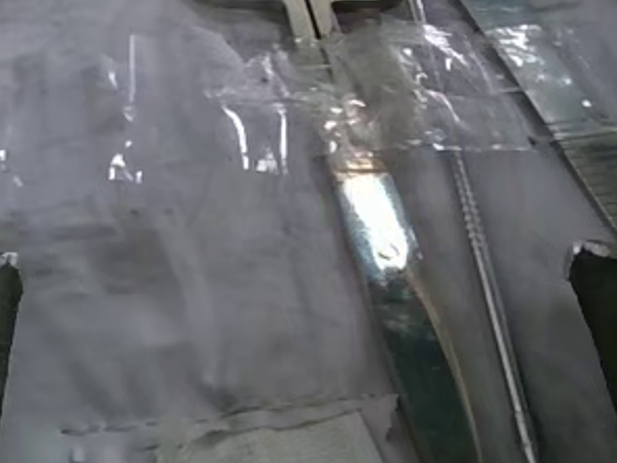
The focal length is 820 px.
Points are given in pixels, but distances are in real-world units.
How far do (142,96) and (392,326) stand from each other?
0.181ft

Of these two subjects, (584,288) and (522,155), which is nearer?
(584,288)

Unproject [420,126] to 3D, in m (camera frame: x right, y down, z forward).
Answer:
(0.017, -0.017, 0.131)

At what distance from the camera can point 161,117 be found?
127mm

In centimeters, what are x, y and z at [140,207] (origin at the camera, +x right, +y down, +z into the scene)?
(-2.4, -0.3, 11.5)

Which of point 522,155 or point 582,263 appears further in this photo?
point 522,155

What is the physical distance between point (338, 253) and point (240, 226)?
1.4 cm

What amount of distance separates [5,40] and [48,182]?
0.122 feet

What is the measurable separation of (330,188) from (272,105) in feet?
0.062

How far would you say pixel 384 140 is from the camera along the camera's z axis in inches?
5.04

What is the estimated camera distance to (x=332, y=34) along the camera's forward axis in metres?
0.147

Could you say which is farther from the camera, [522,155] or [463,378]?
[522,155]

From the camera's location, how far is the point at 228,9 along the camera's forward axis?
150 mm

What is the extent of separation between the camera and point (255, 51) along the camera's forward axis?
0.142 m

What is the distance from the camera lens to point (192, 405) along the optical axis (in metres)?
0.098

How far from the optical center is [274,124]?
12.8 cm

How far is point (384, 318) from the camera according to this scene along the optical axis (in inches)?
4.27

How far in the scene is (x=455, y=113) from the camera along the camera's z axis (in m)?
0.133

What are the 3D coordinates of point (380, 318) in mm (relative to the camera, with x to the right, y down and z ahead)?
(9, 11, 108)

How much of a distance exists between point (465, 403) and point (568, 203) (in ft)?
0.124

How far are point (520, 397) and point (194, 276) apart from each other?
4.3cm
